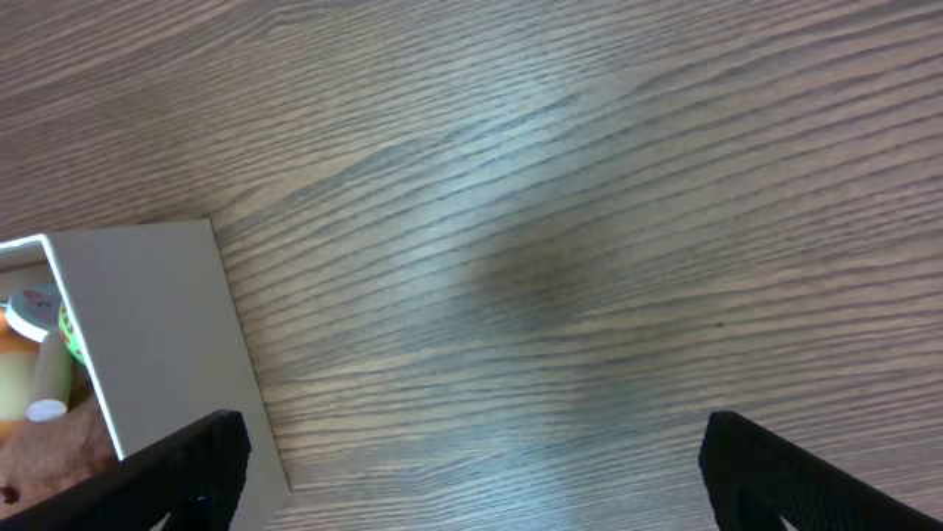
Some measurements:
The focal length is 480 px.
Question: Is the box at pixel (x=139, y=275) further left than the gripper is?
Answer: yes

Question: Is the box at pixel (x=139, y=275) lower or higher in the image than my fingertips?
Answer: higher

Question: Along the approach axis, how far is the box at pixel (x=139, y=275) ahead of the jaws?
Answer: 5.2 inches

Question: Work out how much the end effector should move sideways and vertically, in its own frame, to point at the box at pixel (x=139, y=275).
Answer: 6.2 inches left; 1.1 inches down

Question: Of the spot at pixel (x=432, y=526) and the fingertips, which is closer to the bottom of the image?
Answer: the spot at pixel (x=432, y=526)

